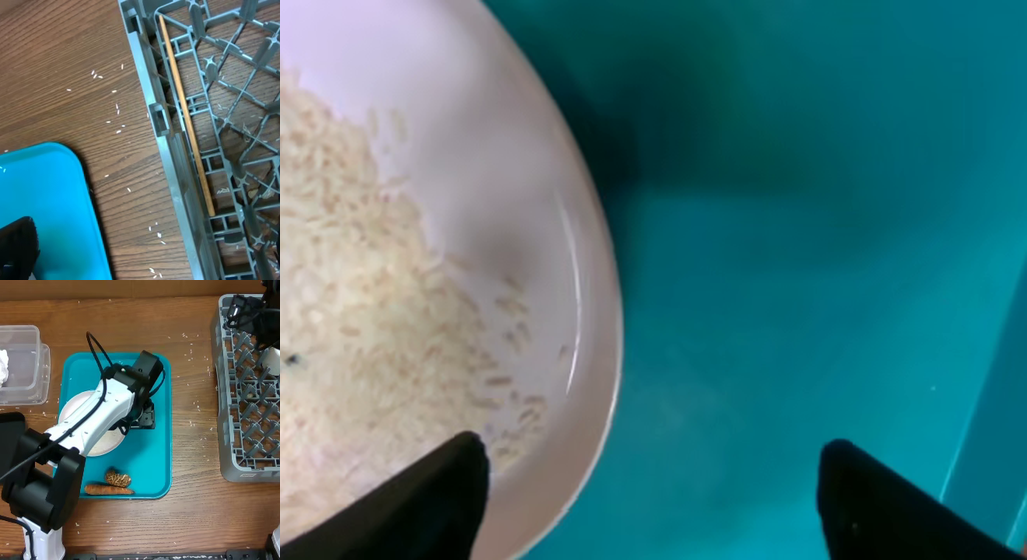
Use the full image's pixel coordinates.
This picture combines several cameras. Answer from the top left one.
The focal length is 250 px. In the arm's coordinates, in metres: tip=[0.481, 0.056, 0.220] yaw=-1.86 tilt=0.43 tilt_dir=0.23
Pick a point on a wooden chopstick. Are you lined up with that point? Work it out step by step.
Wooden chopstick: at (186, 117)
Spot straight below the gripper: (195, 160)
Gap right in the picture ≈ -0.012 m
Gap up in the picture ≈ 0.050 m
Picture right, in the arm's axes = (cos(yaw), sin(yaw)) = (cos(-1.86), sin(-1.86)) = (-0.285, -0.958)
Picture up, in the arm's axes = (-sin(yaw), cos(yaw)) = (0.958, -0.285)
Move = gap right × picture right + gap up × picture up = -0.012 × (-0.285, -0.958) + 0.050 × (0.958, -0.285) = (0.051, -0.003) m
New position = tip + move = (0.481, 0.056) + (0.051, -0.003) = (0.532, 0.053) m
Length of the move = √(0.051² + (-0.003)²) = 0.051 m
Lined up (within 0.02 m)? 0.051 ≥ 0.02, so no
